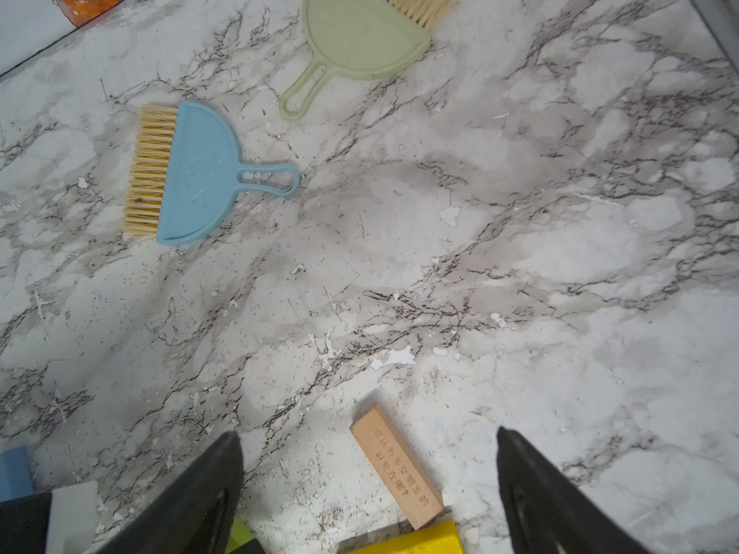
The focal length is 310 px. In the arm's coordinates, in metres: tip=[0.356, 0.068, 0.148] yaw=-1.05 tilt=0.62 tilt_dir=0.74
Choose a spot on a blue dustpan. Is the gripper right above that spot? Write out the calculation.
Blue dustpan: pixel (206, 168)
Spot straight below the gripper: (391, 375)
Offset right in the image ≈ -0.159 m
Offset up in the image ≈ 0.159 m
Image right, in the arm's axes = (cos(yaw), sin(yaw)) = (cos(-1.05), sin(-1.05)) = (0.498, -0.867)
Image up, in the arm's axes = (-sin(yaw), cos(yaw)) = (0.867, 0.498)
Move = offset right × image right + offset up × image up = -0.159 × (0.498, -0.867) + 0.159 × (0.867, 0.498) = (0.059, 0.217) m
Goal = tip + move = (0.356, 0.068) + (0.059, 0.217) = (0.415, 0.285) m
Distance to move = √(0.059² + 0.217²) = 0.225 m
Lined up (within 0.02 m)? 0.225 ≥ 0.02, so no
